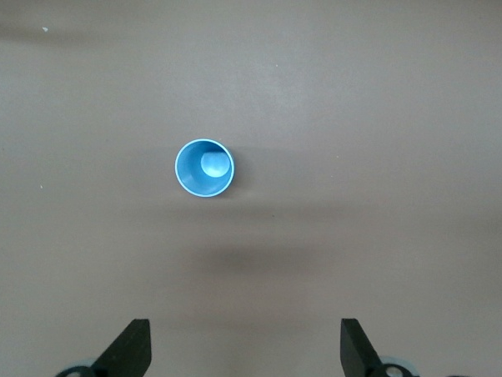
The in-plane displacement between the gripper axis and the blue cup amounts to 3.7 in left and 3.9 in up.
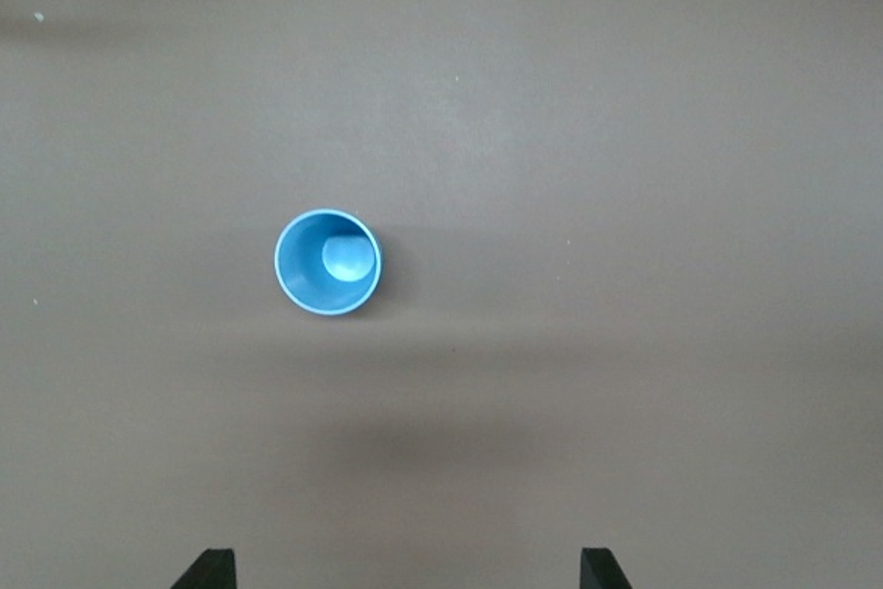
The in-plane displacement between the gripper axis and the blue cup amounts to 3.9 in left and 4.2 in up.
